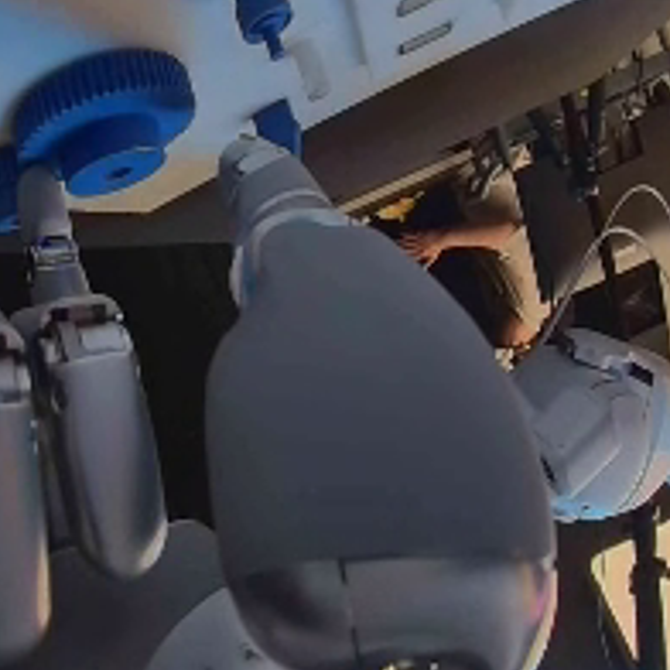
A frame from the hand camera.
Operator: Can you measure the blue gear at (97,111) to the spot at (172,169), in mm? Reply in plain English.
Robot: Best guess: 122mm.
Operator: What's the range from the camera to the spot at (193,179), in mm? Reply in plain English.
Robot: I'd estimate 262mm.
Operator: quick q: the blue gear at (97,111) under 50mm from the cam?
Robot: no
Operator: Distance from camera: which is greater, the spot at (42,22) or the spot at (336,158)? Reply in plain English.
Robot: The spot at (336,158) is deeper.
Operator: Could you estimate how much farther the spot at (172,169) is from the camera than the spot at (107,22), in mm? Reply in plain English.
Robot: About 134mm further away.
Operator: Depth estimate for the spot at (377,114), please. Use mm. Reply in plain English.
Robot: The depth is 298mm.
